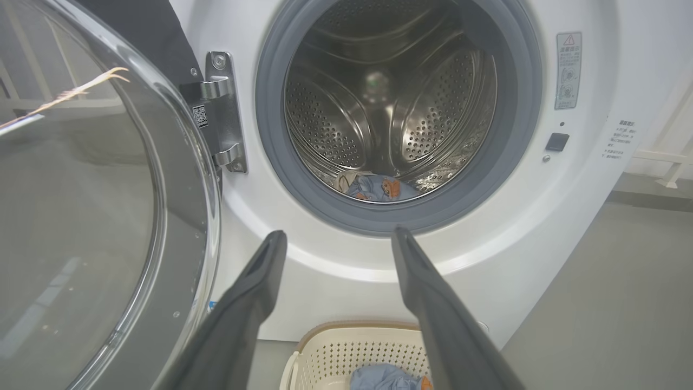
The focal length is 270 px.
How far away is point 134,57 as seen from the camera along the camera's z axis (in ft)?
0.491

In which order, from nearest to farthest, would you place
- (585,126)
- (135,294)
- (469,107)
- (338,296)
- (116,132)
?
(116,132)
(135,294)
(585,126)
(338,296)
(469,107)

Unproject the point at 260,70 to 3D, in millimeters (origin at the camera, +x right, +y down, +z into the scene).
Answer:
(-93, -131, 296)

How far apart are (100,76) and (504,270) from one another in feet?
1.660

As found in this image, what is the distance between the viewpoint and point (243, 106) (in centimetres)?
31.8

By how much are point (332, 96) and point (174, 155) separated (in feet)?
1.540

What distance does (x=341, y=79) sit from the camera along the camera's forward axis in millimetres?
597

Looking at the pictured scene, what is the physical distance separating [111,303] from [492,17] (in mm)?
436

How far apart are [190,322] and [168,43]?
227 millimetres

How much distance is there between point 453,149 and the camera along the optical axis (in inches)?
25.86

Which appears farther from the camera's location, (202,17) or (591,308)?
(591,308)

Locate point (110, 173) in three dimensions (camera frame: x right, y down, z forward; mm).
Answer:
(-171, -12, 192)

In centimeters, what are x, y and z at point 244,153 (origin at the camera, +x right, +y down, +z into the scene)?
(-12.7, -4.5, 34.3)

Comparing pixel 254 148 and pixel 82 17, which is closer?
pixel 82 17

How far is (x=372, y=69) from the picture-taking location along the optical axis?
57.8cm

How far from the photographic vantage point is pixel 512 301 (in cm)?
44.1

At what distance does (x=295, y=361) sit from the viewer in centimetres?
38.7

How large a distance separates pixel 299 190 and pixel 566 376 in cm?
64.7

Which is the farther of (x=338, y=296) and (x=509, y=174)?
(x=338, y=296)

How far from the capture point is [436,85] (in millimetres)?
596

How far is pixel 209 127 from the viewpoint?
28.0 cm

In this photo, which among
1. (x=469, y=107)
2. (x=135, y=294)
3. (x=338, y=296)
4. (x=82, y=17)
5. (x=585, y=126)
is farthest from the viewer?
(x=469, y=107)

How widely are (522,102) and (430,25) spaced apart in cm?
30.1
